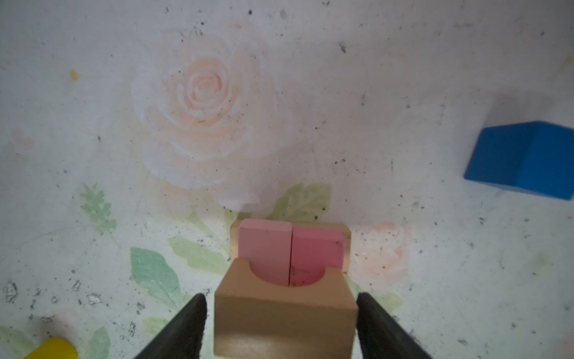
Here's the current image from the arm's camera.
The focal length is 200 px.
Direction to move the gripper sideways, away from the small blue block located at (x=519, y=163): left.
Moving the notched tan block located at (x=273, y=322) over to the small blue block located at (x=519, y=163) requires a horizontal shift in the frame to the right.
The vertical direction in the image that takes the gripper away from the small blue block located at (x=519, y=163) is down.
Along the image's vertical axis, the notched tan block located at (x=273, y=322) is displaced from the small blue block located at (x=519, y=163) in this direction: down.
